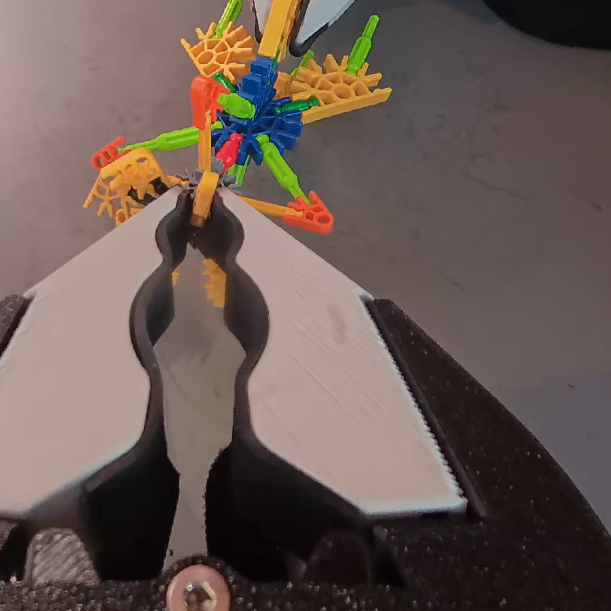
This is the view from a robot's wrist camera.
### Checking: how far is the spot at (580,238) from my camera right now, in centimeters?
About 28.3 cm.

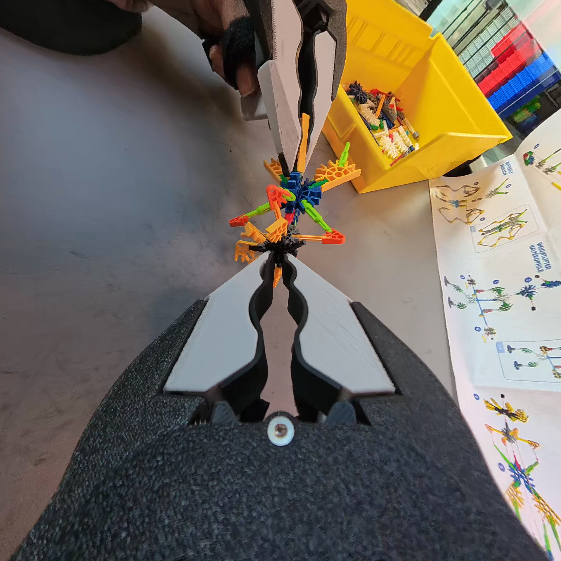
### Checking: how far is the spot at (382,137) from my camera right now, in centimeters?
About 36.6 cm.

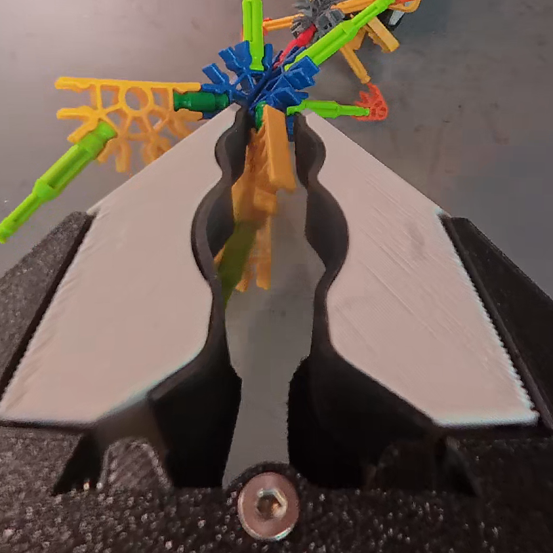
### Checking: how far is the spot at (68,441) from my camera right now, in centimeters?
About 6.7 cm.

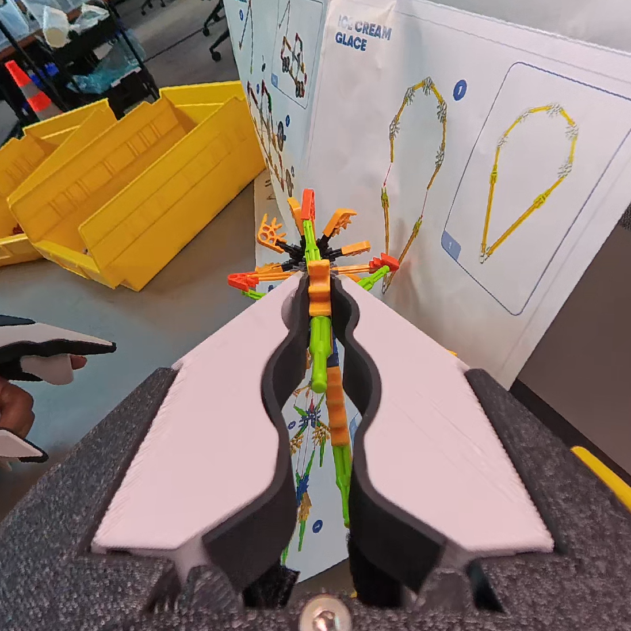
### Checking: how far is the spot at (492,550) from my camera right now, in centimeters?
About 6.2 cm.

